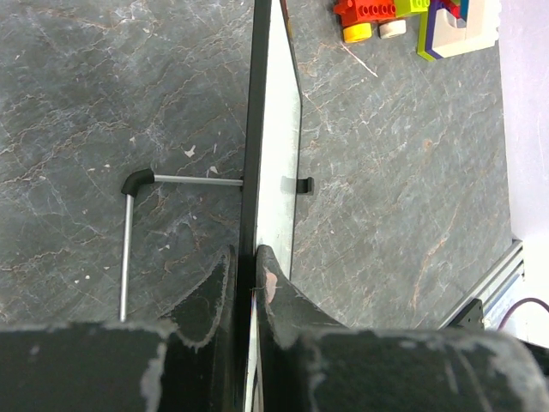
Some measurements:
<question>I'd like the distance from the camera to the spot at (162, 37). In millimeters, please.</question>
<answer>266 mm.</answer>
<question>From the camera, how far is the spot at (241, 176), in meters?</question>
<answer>0.320 m.</answer>
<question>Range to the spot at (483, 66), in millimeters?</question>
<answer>602 mm.</answer>
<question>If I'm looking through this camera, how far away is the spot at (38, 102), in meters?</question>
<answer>0.218 m.</answer>
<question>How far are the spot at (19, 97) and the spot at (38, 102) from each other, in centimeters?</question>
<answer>1.0 cm.</answer>
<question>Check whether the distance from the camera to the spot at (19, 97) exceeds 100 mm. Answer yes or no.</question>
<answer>Yes.</answer>
